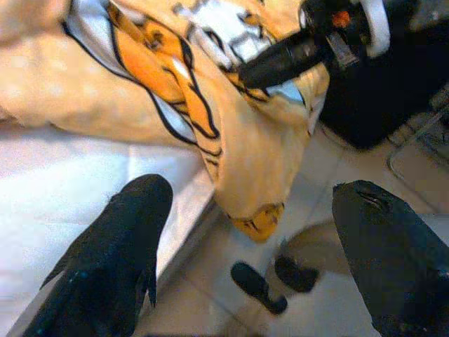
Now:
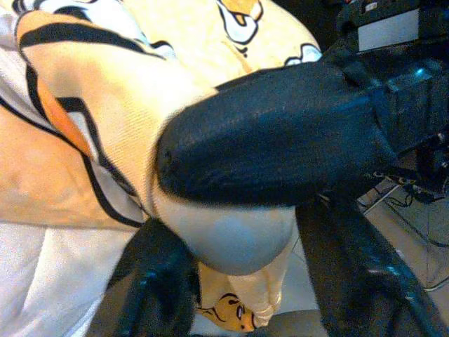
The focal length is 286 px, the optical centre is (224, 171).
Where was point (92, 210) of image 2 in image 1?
[160, 129]
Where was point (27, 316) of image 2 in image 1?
hidden
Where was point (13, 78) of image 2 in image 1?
[99, 37]
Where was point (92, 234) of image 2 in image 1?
[160, 148]
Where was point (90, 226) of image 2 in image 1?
[159, 142]
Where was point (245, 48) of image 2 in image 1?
out of view
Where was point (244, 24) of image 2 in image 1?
out of view
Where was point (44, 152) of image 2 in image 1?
[125, 88]
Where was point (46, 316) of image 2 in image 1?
hidden
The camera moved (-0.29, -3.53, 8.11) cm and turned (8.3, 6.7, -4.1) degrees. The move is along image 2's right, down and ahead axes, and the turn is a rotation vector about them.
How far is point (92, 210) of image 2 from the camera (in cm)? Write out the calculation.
In image 1: (160, 129)
Lens distortion: small
With the camera's turn undone = (160, 129) rotated by (-8.3, -6.7, 4.1) degrees = (127, 164)
Disparity in y = 164 − 210 = -46 px
Pixels from centre = 164 − 171 = -7 px
Depth = (focal length × move down − pixels from centre × move ahead) ÷ disparity = (286 × (-3.53) − (-7) × 8.11) ÷ (-46) = (-1009.58 − (-56.77)) ÷ (-46) = -952.81 ÷ (-46) = 20.7 cm
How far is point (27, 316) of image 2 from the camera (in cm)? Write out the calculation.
In image 1: hidden, so can't triangulate
Estimated depth ≈ 19.1 cm
